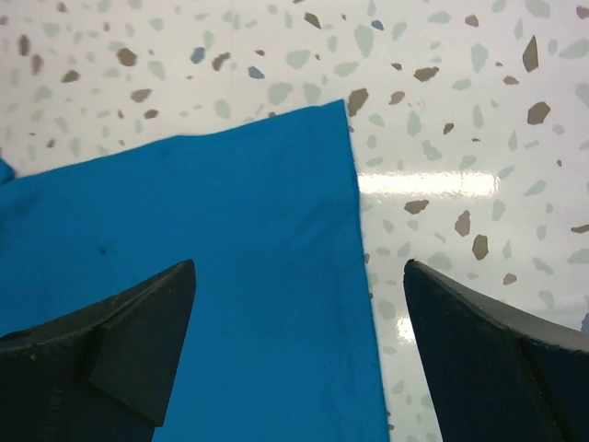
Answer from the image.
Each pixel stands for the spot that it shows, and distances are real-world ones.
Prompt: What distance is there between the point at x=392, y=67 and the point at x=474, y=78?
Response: distance from the point at x=392, y=67 to the point at x=474, y=78 is roughly 6.5 cm

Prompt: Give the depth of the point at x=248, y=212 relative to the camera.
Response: Seen from the camera, the point at x=248, y=212 lies at a depth of 32.1 cm.

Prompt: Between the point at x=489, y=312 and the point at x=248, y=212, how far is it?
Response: The 3D distance between the point at x=248, y=212 and the point at x=489, y=312 comes to 25.2 cm.

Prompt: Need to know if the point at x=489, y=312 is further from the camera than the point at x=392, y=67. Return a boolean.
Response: False

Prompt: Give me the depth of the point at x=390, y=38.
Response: From the viewpoint of this photo, the point at x=390, y=38 is 29.4 cm away.

